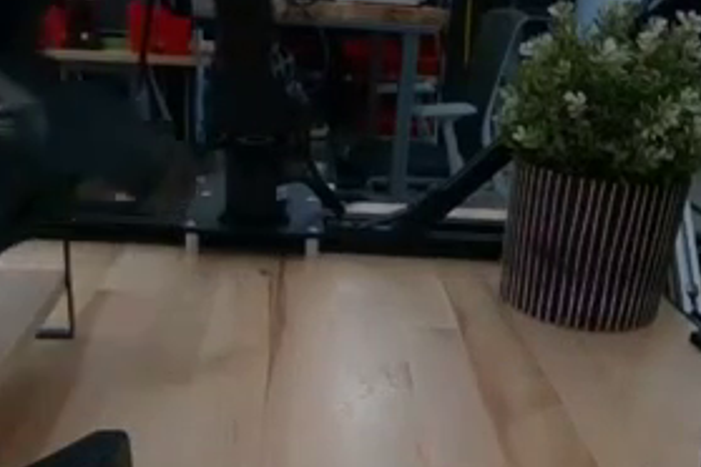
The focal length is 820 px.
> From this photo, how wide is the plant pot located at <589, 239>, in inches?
4.8 inches.
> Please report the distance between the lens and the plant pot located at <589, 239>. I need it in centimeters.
58.2 centimeters.
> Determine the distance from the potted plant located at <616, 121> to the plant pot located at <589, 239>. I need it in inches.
3.3 inches.
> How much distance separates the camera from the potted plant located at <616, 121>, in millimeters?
549 millimeters.
